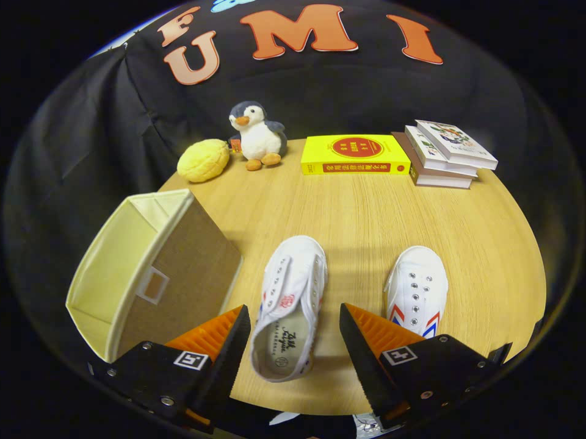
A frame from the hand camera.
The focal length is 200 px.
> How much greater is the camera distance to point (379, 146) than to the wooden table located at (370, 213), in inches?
~4.2 inches
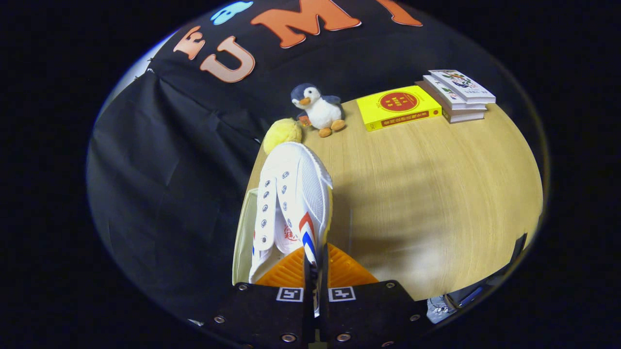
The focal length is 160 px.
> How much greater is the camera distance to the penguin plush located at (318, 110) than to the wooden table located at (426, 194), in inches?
~7.5 inches
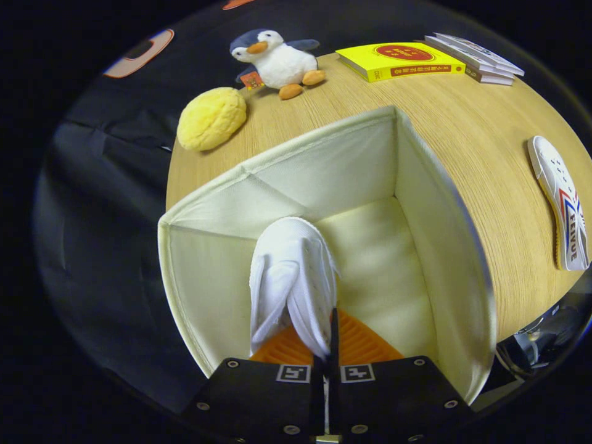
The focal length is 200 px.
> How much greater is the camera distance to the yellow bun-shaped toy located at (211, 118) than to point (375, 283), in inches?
~3.5 inches
